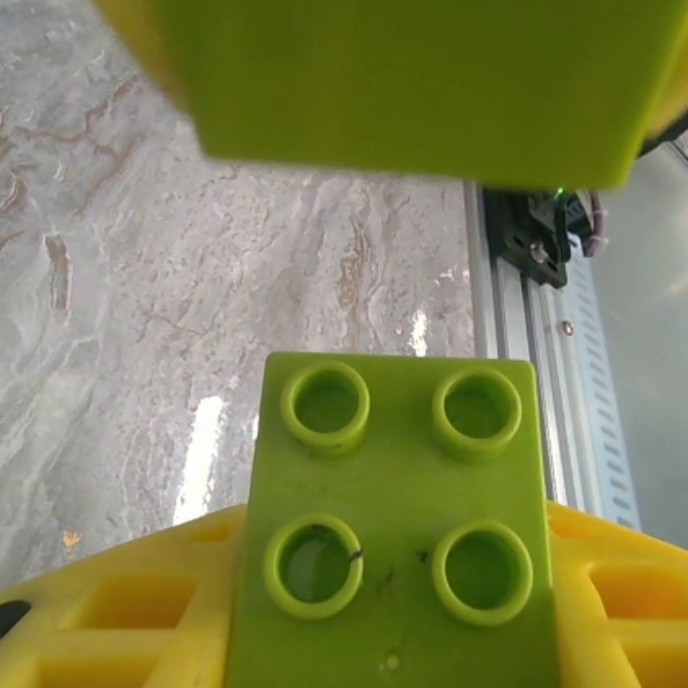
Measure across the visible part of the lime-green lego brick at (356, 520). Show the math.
Real size ≈ 3.0 cm
Opposite edges: (246, 520), (545, 520)
Apparent size = 545 - 246 = 299 px
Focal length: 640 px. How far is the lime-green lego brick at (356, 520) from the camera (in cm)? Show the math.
Depth = focal length · real size / apparent size = 640 · 3.0 / 299 = 6.4 cm
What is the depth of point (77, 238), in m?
0.20
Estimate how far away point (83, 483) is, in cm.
17.1
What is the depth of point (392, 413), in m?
0.07
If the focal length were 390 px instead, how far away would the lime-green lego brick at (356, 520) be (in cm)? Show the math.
Depth = focal length · real size / apparent size = 390 · 3.0 / 299 = 3.9 cm
